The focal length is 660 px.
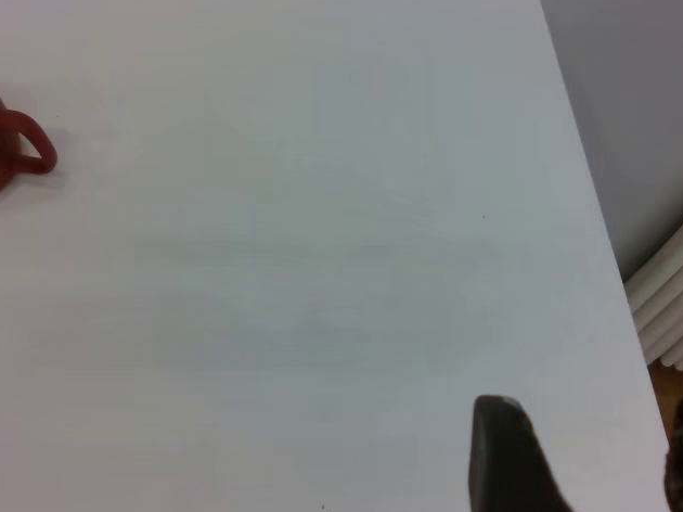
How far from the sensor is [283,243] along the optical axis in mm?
536

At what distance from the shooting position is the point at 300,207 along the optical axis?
0.556m

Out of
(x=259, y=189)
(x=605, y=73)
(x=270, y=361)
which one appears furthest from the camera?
(x=605, y=73)

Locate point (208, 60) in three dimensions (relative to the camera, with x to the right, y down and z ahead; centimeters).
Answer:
(-12.7, -18.8, 63.6)

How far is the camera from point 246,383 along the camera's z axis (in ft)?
1.548

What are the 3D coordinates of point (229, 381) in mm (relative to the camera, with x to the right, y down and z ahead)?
(-80, 90, 471)

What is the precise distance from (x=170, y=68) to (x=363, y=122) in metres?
0.189

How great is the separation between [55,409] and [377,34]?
1.514ft

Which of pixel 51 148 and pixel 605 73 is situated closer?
pixel 51 148

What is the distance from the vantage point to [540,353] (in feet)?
1.654

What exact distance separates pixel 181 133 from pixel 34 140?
0.129 metres

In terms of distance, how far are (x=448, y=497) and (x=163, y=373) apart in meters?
0.215

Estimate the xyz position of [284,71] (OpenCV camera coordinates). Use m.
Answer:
(-0.055, -0.178, 0.637)

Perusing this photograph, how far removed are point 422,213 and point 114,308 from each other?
0.260 metres

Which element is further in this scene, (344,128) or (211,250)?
(344,128)

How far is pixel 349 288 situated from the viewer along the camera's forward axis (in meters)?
0.520

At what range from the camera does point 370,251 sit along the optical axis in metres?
0.539

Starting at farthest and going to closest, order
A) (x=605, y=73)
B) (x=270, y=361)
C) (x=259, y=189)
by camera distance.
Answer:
(x=605, y=73) > (x=259, y=189) > (x=270, y=361)

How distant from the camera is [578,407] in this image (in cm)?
48.4

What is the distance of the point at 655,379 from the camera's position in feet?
4.573

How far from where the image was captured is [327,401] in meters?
0.470

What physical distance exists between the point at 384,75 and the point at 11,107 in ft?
1.115

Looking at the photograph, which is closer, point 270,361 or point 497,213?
point 270,361
